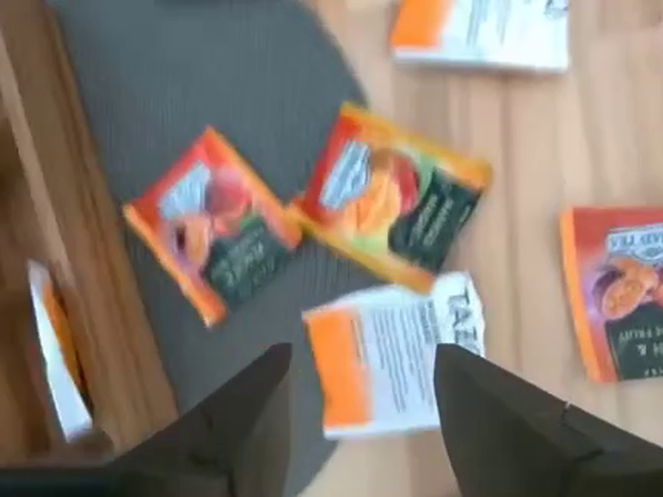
does the gripper need to shift left to line up with the white-and-orange sachet at <383, 357>
Answer: no
After a 4.9 cm push forward along its pointing axis, is the end effector still shy of the white-and-orange sachet at <383, 357>?
Answer: yes
